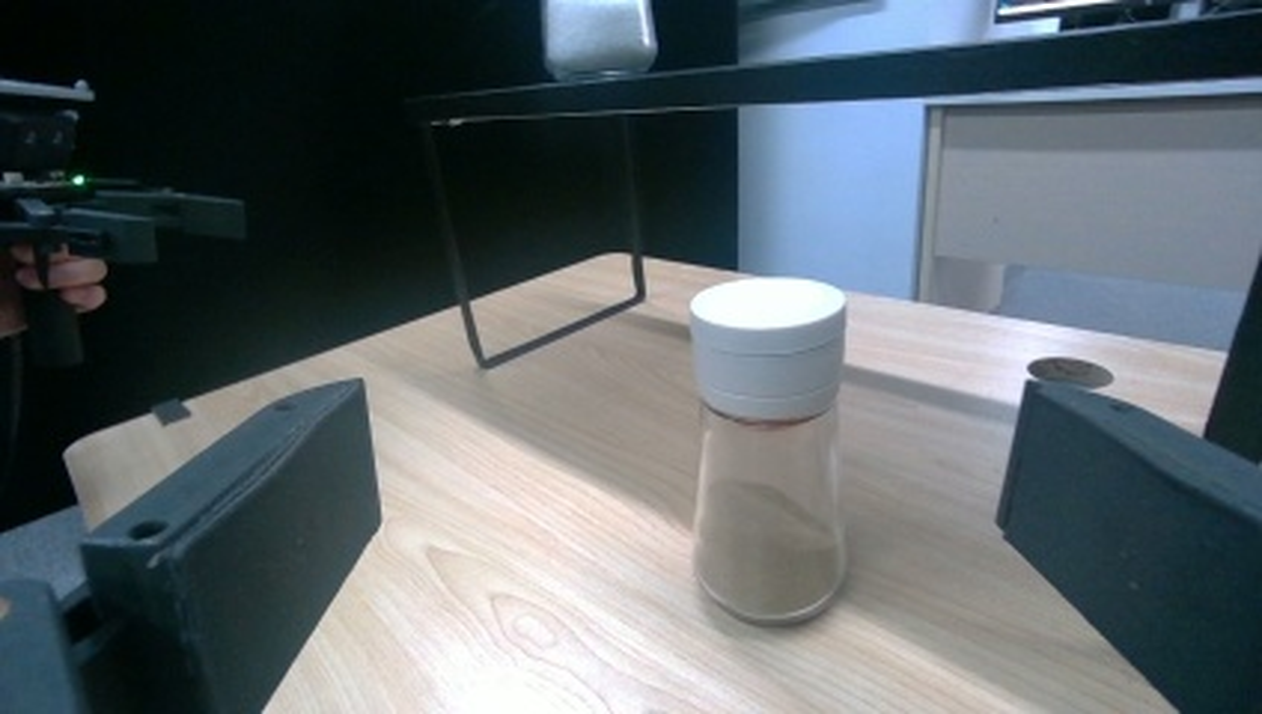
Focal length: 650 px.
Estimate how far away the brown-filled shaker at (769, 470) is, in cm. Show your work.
True size: about 16.7 cm
Edges: (769, 278), (769, 623)
Size in the image = 623 - 278 = 345 px
Distance = focal length * true size / size in the image = 650 * 16.7 / 345 = 31.5 cm
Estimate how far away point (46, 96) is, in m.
0.46
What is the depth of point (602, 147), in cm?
176.6
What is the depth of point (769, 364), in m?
0.27
